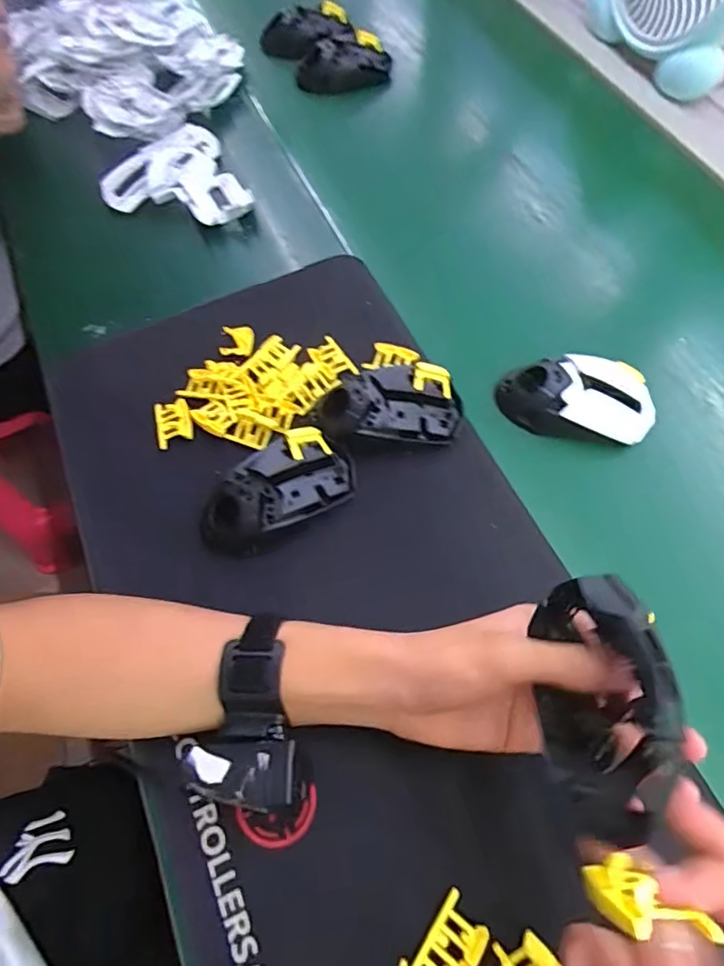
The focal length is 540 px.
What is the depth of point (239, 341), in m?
0.469
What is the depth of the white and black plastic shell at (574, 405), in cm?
43.8
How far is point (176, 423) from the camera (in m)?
0.438
